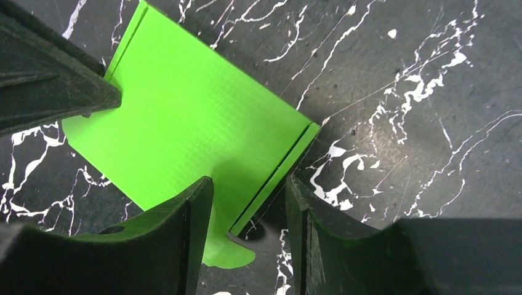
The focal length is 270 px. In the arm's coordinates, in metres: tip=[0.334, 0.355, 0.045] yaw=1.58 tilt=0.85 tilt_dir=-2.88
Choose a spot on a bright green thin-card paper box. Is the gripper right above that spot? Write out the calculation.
Bright green thin-card paper box: at (200, 123)
Spot straight below the gripper: (247, 181)
Error right in the image ≈ -0.029 m
Error up in the image ≈ 0.033 m
Image right, in the arm's axes = (cos(yaw), sin(yaw)) = (cos(1.58), sin(1.58)) = (-0.009, 1.000)
Image up, in the arm's axes = (-sin(yaw), cos(yaw)) = (-1.000, -0.009)
Move = error right × image right + error up × image up = -0.029 × (-0.009, 1.000) + 0.033 × (-1.000, -0.009) = (-0.033, -0.029) m
New position = tip + move = (0.334, 0.355) + (-0.033, -0.029) = (0.301, 0.326) m
Length of the move = √((-0.033)² + (-0.029)²) = 0.044 m
Lined up (within 0.02 m)? 0.044 ≥ 0.02, so no
